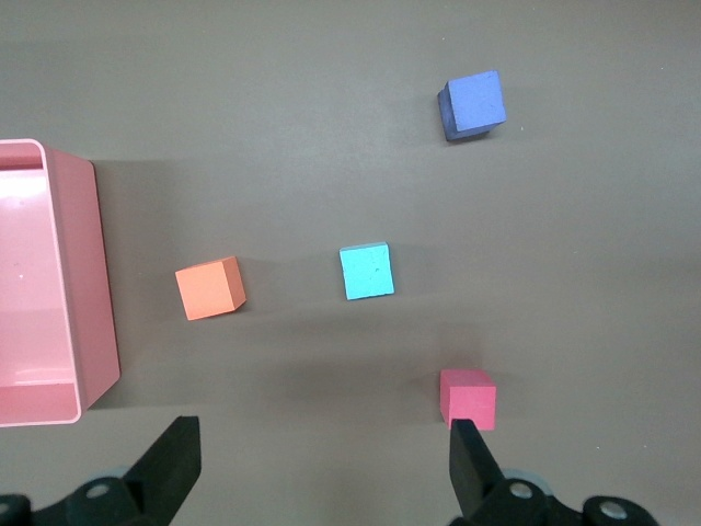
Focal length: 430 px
Is the small sky-blue foam cube located at (366, 265) within 1.8 cm of the gripper's line of approach? Reply YES or NO.
Answer: NO
What's the distance from my viewpoint to the small sky-blue foam cube located at (366, 265)? Measure in cm. A rough figure will do.
Answer: 51 cm
